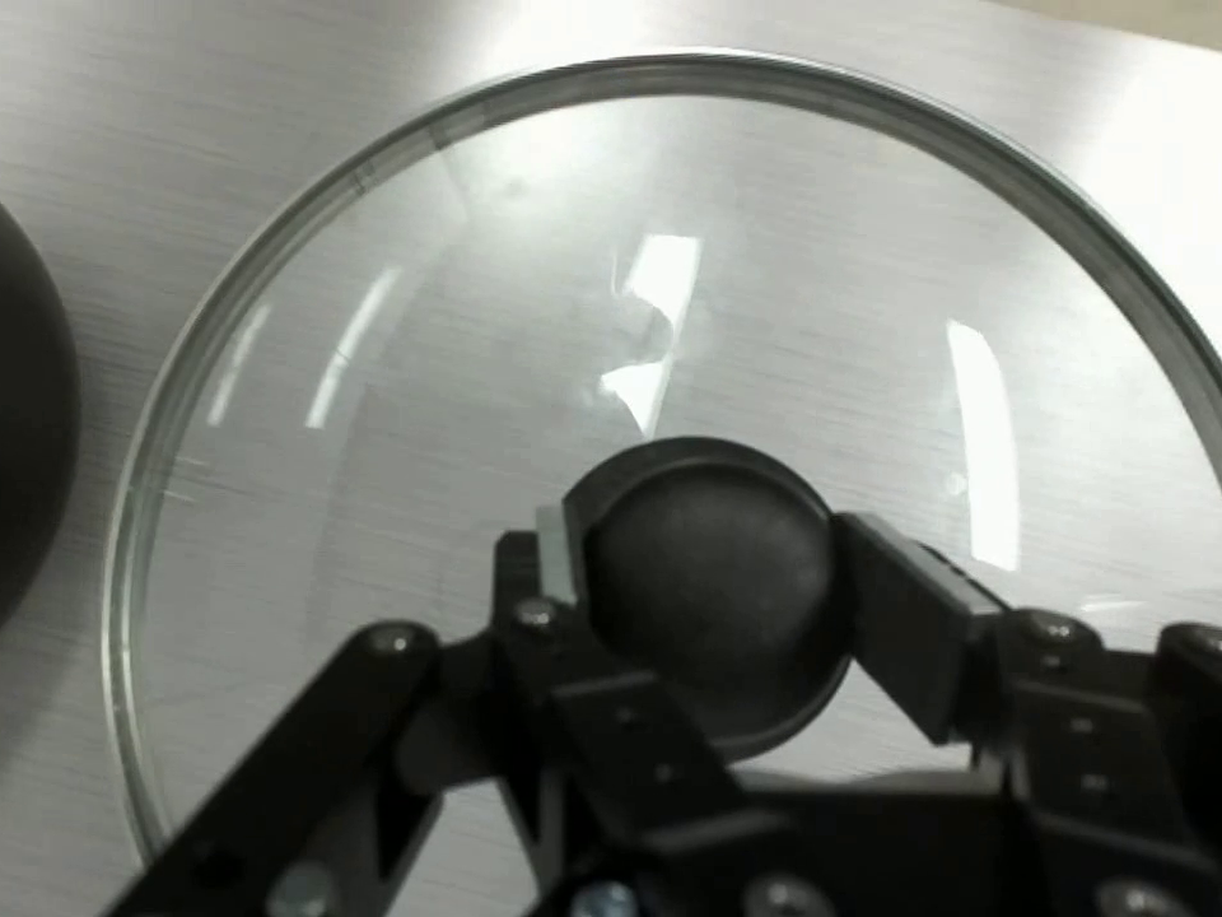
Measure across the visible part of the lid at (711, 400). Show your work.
Real span: about 24.2 cm
Edge pixels: (119, 496), (1191, 324)
Apparent span = sqrt((1191 - 119)^2 + (496 - 324)^2) = 1086 px
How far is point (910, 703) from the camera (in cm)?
13.8
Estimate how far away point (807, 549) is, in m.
0.156
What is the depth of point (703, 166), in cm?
38.2
